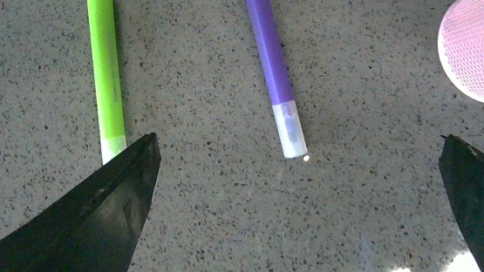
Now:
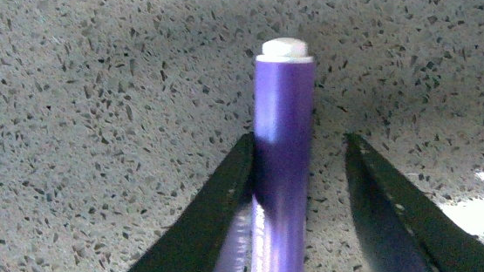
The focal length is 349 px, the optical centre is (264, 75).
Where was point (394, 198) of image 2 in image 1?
on the gripper
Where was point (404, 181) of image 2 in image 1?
on the gripper
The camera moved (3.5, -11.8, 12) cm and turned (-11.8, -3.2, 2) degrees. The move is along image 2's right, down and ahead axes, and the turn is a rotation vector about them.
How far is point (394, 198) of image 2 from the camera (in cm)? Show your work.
In image 1: it moves with the camera, so can't triangulate
Depth by eye ≈ 7.2 cm
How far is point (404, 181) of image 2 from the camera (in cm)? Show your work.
In image 1: it moves with the camera, so can't triangulate
Depth by eye ≈ 7.9 cm
